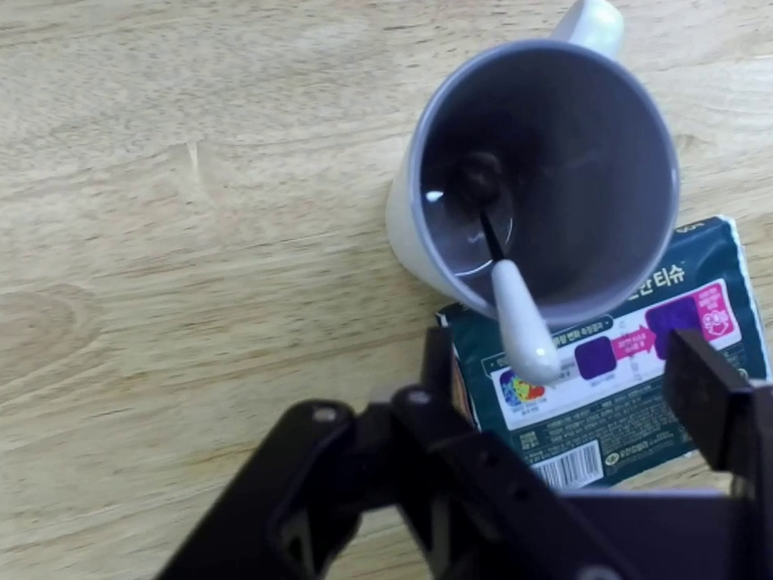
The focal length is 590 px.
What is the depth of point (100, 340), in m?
0.26
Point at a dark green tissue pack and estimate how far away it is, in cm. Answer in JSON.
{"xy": [588, 427], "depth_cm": 28.4}
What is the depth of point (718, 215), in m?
0.33
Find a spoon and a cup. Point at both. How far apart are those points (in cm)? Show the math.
Spoon: at (476, 182), depth ≈ 27.7 cm
Cup: at (541, 104), depth ≈ 21.5 cm
Difference across the image ≈ 2.7 cm
Depth difference = 27.7 - 21.5 = 6.2 cm
Distance = sqrt(difference across the image^2 + depth difference^2) = sqrt(2.7^2 + 6.2^2) = 6.8 cm
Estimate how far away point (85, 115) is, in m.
0.26
